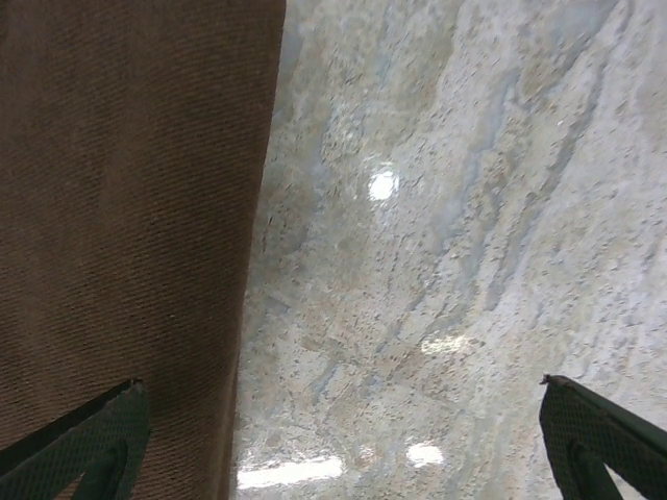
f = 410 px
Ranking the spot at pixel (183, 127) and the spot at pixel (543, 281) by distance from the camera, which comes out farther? spot at pixel (543, 281)
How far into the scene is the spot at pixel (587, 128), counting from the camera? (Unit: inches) 6
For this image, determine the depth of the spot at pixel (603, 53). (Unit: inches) 5
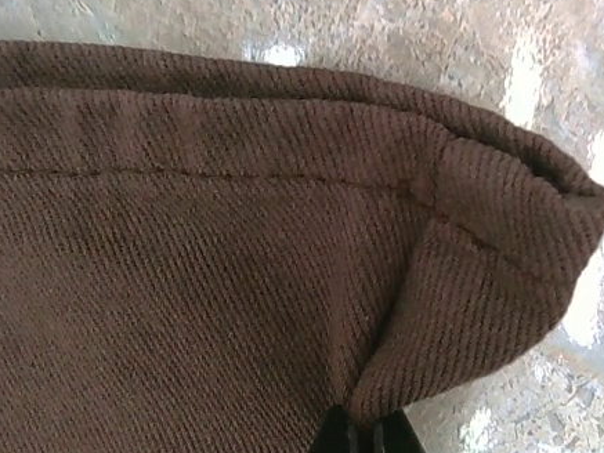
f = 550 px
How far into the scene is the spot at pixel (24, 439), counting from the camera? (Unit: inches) 4
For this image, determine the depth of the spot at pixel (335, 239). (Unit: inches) 3
